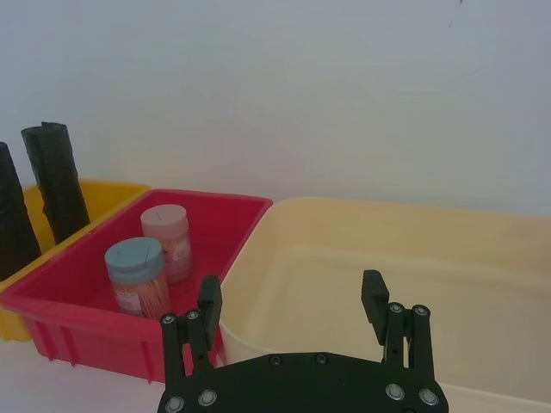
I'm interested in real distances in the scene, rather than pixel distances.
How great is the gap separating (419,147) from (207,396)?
429mm

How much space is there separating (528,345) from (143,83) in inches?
21.83

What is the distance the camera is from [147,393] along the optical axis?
0.276 m

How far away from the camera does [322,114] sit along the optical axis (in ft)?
1.498

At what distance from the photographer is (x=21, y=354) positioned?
1.002 ft

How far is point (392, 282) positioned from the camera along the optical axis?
1.272ft

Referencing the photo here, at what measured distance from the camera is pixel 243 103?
1.556 feet

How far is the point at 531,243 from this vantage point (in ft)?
1.256

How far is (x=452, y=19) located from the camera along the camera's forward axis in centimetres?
37.8

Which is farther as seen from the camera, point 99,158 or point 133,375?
point 99,158

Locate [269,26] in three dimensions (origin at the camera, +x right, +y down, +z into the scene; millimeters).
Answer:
(-9, -225, 419)

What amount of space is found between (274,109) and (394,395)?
16.39 inches

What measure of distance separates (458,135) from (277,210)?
0.827 feet

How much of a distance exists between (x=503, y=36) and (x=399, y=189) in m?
0.212

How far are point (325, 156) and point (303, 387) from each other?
1.328ft

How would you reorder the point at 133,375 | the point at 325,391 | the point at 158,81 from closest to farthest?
the point at 325,391, the point at 133,375, the point at 158,81

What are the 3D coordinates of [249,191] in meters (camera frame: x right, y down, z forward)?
(-0.043, -0.023, 0.517)

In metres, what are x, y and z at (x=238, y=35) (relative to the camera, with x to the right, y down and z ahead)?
(-0.049, -0.219, 0.431)

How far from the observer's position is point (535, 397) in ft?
0.877

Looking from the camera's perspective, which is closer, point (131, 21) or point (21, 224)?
point (21, 224)

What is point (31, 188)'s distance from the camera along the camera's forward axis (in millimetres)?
451

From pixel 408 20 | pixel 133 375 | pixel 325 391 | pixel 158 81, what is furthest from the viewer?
pixel 158 81

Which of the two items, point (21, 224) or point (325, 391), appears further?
point (21, 224)
